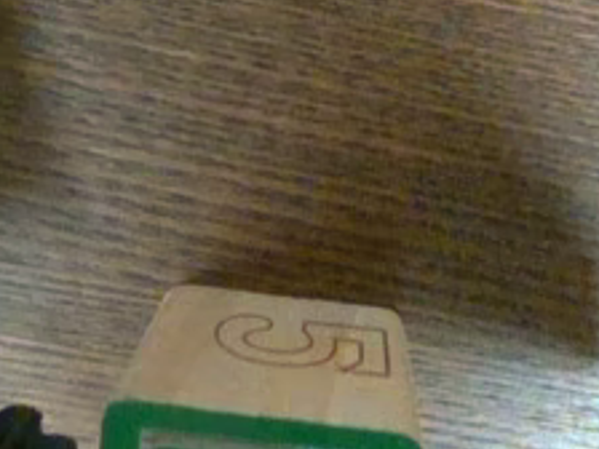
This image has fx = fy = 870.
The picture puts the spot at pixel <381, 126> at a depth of 10.3 cm.
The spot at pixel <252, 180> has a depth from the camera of 10.6 cm.
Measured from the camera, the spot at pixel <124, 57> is 10.3 cm away.
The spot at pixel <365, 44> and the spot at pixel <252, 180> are 2.1 cm apart.
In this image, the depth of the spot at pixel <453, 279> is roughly 10.9 cm.
